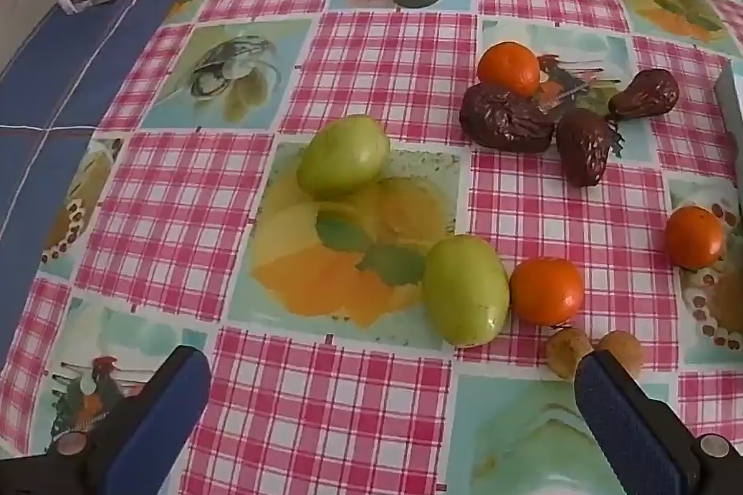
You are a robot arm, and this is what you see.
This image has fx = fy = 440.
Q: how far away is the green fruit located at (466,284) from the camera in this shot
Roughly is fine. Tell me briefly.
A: 18 cm from the camera.
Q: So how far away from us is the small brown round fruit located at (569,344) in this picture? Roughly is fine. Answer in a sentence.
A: Its depth is about 18 cm.
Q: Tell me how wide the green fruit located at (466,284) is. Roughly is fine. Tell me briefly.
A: Looks like 4 cm.
